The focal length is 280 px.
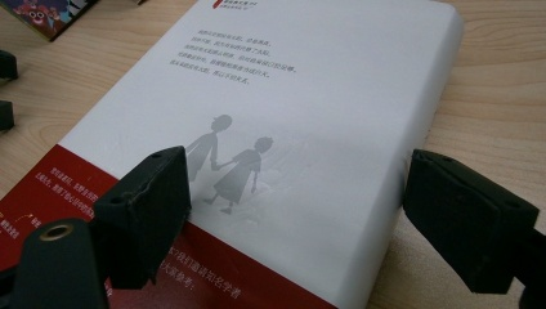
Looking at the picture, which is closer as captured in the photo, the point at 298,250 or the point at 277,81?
the point at 298,250

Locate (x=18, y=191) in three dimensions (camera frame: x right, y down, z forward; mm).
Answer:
(-108, 15, 118)

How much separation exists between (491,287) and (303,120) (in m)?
0.072

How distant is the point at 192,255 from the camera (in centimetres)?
8.7

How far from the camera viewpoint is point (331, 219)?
0.085m

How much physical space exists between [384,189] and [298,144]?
0.107ft

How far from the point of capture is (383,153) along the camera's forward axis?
0.093 meters

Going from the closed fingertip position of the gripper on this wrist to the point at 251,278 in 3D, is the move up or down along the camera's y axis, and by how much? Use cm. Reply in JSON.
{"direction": "down", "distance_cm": 2.8}

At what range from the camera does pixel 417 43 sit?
0.382ft

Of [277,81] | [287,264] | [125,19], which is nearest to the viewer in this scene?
[287,264]

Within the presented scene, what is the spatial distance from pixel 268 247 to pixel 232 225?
0.014 m

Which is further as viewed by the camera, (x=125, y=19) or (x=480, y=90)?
(x=125, y=19)

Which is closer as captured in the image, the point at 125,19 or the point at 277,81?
the point at 277,81

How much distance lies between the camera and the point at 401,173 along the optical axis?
3.62 inches

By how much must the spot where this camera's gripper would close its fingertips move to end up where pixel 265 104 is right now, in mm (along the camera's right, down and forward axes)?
(-11, -29, 3)

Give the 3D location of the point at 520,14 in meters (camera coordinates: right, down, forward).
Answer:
(0.149, -0.084, 0.167)

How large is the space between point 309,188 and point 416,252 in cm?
6.0

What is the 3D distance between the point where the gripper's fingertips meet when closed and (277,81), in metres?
0.042

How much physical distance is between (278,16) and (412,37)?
7.2 cm

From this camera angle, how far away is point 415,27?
0.398 ft

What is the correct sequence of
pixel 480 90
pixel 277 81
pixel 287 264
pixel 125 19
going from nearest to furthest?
pixel 287 264 → pixel 277 81 → pixel 480 90 → pixel 125 19

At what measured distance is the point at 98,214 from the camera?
61 mm

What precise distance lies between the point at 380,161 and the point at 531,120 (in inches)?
3.90

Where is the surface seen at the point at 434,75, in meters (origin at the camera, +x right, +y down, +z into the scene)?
(0.063, -0.031, 0.108)

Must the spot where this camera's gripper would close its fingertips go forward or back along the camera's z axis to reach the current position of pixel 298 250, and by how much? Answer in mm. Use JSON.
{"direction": "back", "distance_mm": 30}

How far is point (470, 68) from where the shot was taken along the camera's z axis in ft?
0.507

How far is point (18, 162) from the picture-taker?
0.194 m
